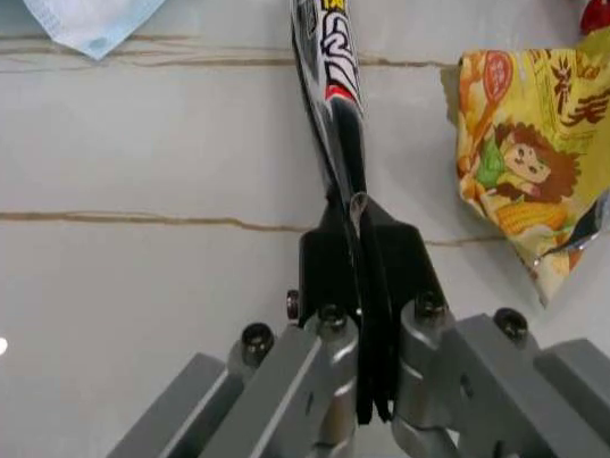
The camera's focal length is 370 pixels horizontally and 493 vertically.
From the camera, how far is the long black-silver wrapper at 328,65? The camera is 0.148m from the long black-silver wrapper at 328,65.
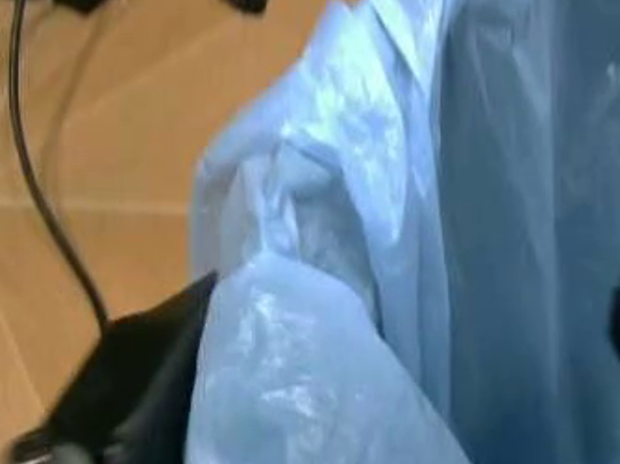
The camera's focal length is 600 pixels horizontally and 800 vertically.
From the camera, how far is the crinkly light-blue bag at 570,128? The camera is 0.161m from the crinkly light-blue bag at 570,128.
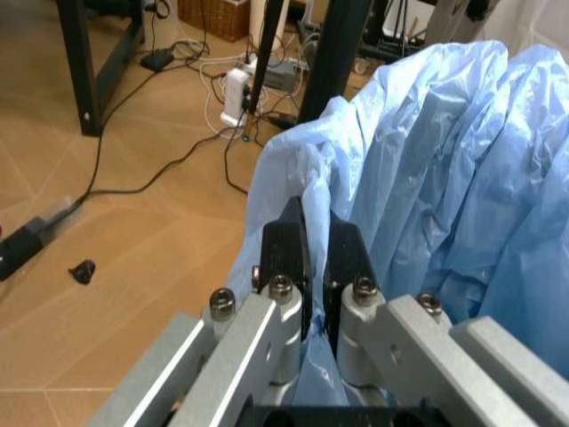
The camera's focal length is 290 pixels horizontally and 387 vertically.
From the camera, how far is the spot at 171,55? The camera is 1.417m from the spot at 171,55.
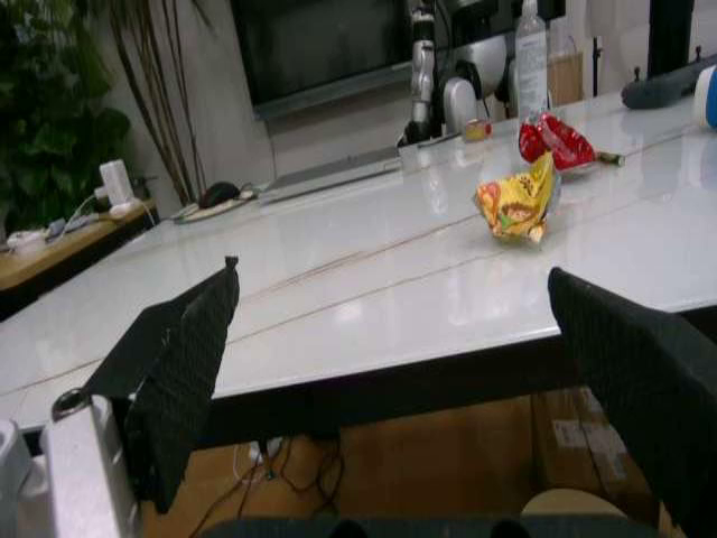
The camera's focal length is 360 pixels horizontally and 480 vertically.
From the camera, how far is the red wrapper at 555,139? The camera is 0.465m from the red wrapper at 555,139.
